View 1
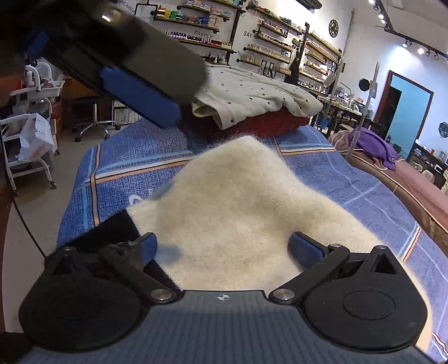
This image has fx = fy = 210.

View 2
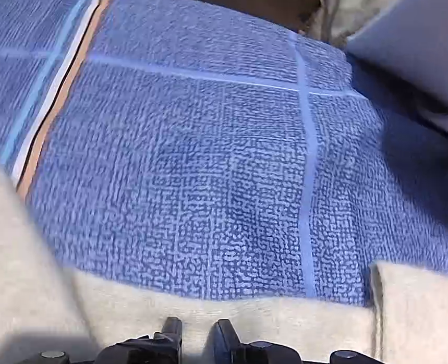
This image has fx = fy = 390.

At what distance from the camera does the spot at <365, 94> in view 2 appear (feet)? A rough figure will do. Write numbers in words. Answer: one foot
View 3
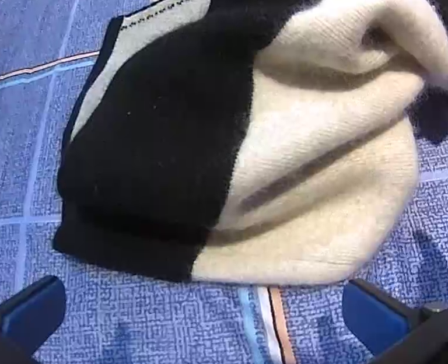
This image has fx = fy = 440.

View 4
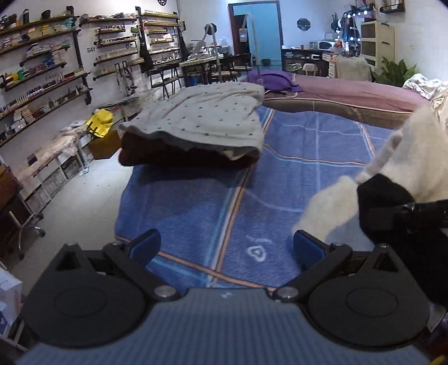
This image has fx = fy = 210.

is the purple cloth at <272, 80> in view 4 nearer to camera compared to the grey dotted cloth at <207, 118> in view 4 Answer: no
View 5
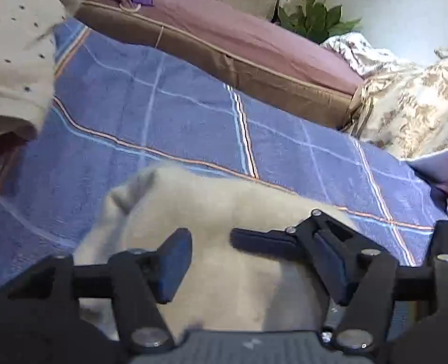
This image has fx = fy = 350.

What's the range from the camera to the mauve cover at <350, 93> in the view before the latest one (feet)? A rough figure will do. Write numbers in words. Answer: three feet
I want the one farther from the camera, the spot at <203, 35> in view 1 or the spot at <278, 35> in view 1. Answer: the spot at <278, 35> in view 1
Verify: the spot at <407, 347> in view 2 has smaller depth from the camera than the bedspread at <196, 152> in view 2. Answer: yes
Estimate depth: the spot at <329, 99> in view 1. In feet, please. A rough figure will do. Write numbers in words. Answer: nine feet
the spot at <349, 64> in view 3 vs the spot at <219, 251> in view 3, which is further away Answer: the spot at <219, 251> in view 3
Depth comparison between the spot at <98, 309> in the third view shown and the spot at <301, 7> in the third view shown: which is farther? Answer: the spot at <98, 309> in the third view shown
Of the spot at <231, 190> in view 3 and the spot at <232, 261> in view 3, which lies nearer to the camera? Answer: the spot at <231, 190> in view 3
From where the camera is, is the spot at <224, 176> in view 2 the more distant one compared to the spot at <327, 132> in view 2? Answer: no
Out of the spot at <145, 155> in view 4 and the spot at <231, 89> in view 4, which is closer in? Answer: the spot at <145, 155> in view 4
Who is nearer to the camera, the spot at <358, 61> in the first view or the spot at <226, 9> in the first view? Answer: the spot at <226, 9> in the first view
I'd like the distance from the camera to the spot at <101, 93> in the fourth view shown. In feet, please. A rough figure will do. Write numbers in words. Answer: eight feet
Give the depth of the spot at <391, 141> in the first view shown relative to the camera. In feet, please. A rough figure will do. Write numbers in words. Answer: twelve feet
